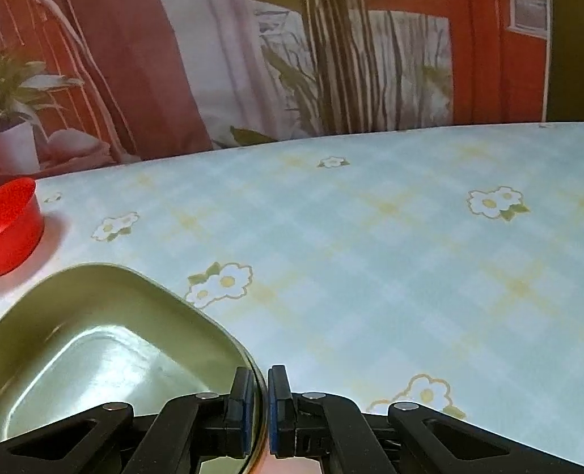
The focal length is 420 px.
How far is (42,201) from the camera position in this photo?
0.438 m

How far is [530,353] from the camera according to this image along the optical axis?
0.647 feet

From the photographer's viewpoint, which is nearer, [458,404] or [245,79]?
[458,404]

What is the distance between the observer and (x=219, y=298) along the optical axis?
0.887ft

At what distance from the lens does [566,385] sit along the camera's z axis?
178 mm

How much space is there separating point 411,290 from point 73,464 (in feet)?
0.711

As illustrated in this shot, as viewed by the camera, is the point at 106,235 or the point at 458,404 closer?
the point at 458,404

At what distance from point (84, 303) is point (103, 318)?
12 millimetres

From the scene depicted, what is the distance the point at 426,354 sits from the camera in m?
0.212

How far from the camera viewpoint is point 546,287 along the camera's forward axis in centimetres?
22.6

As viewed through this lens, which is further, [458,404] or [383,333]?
[383,333]

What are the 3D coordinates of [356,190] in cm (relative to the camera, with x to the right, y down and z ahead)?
(5.0, -3.6, 32.9)

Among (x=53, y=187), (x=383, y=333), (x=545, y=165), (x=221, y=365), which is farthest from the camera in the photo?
(x=53, y=187)

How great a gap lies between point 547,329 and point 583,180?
16.3 centimetres

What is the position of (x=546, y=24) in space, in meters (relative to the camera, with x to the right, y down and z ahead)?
(0.252, -0.216, 0.332)

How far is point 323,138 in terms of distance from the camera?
16.37 inches

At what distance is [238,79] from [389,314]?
0.327 m

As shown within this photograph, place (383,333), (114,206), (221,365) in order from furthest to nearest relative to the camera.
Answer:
(114,206), (383,333), (221,365)

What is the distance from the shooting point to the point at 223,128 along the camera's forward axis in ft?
1.645

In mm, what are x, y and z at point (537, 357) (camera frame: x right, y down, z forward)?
(131, 60, 194)

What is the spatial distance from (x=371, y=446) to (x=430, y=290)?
18.5 cm

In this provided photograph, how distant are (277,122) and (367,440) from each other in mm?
446

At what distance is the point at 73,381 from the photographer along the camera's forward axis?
0.605 ft
